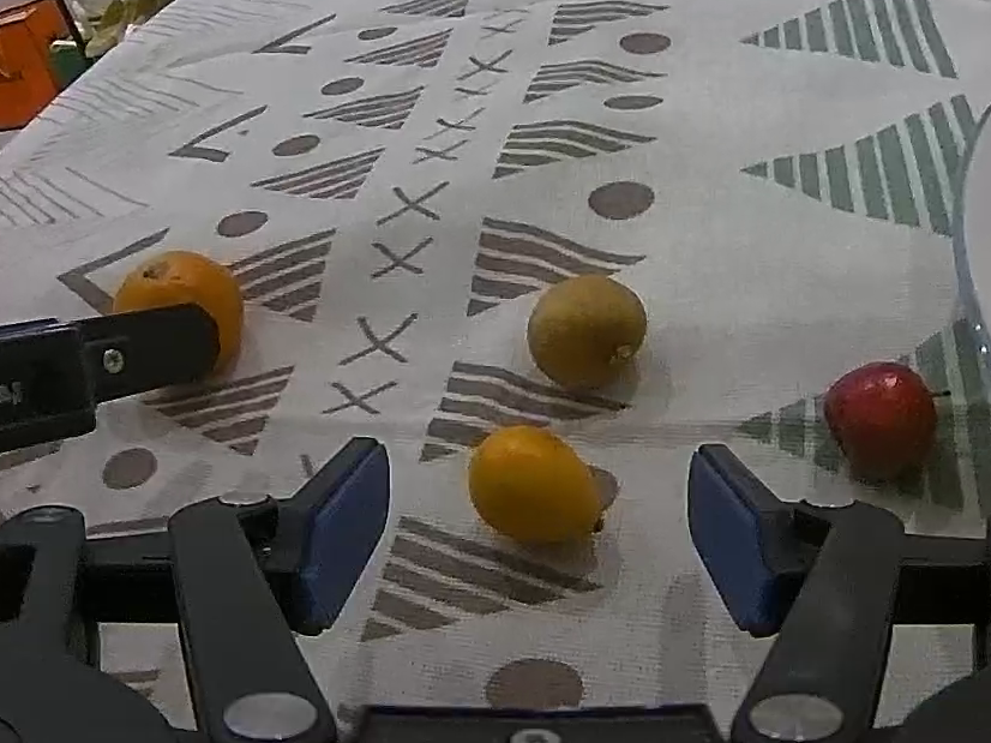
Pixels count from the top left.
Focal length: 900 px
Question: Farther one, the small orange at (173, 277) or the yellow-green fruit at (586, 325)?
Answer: The small orange

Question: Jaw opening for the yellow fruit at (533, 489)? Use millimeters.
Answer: Approx. 25mm

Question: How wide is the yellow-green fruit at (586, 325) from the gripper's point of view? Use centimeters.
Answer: Approx. 2.5cm

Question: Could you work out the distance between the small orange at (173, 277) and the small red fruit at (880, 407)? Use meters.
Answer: Approx. 0.184m

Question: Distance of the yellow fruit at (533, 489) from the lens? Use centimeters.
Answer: Approx. 17.3cm

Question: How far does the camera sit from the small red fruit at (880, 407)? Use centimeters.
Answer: Approx. 16.5cm

